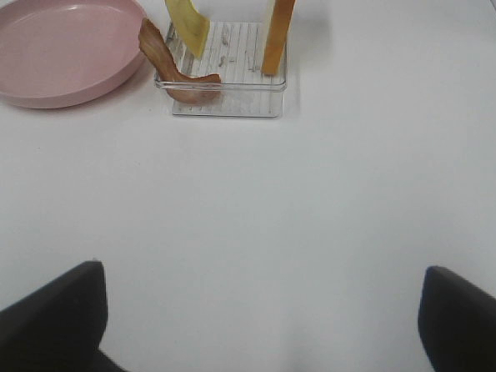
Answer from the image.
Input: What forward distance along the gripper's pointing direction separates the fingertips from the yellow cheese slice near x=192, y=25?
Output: Around 434 mm forward.
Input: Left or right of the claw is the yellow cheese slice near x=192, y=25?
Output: Left.
